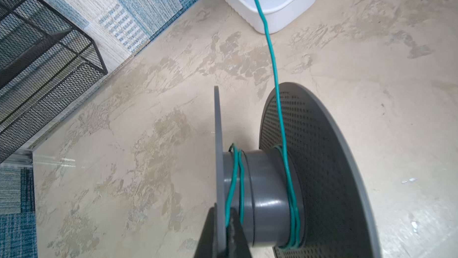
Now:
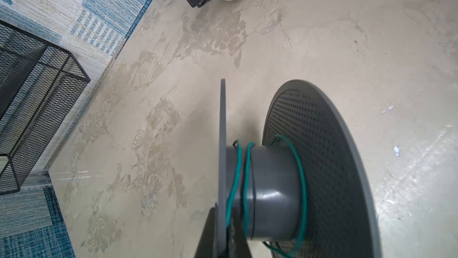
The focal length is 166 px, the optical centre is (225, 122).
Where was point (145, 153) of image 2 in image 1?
[145, 161]
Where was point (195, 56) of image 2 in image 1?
[218, 76]
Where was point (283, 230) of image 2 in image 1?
moved
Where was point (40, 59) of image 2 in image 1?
[61, 40]
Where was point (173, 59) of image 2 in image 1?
[195, 73]
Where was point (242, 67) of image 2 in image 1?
[265, 99]
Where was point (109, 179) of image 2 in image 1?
[99, 179]
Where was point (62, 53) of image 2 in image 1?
[85, 39]
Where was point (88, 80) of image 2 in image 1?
[106, 73]
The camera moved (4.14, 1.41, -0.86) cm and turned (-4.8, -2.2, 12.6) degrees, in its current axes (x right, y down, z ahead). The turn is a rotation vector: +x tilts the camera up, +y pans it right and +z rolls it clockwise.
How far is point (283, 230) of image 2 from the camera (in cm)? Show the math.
In image 1: it moved, so can't triangulate
Estimated depth ≈ 12.1 cm
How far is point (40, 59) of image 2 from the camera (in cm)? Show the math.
In image 1: (61, 40)
Lens distortion: small, but non-square pixels can throw off triangulation
Estimated depth ≈ 38.6 cm
